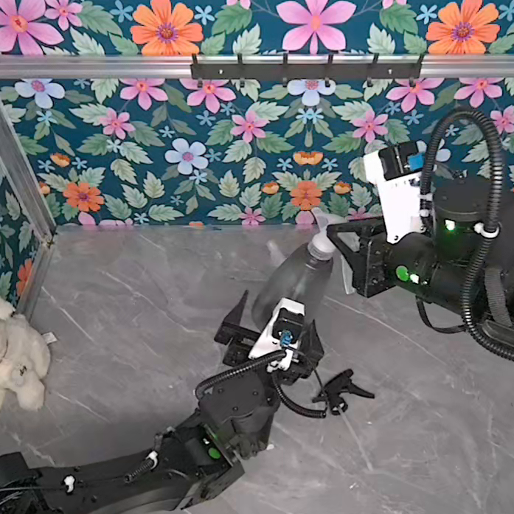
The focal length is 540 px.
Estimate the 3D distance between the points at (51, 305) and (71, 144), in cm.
33.1
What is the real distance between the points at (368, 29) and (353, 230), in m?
0.516
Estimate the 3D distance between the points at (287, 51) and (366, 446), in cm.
69.4
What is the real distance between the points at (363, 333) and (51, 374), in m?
0.592
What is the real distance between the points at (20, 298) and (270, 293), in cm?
70.4
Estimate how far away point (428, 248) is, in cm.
50.7
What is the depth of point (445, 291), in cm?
48.3
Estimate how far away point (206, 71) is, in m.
0.941
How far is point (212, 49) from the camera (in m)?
0.946
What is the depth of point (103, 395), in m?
0.965
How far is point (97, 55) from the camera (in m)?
0.946
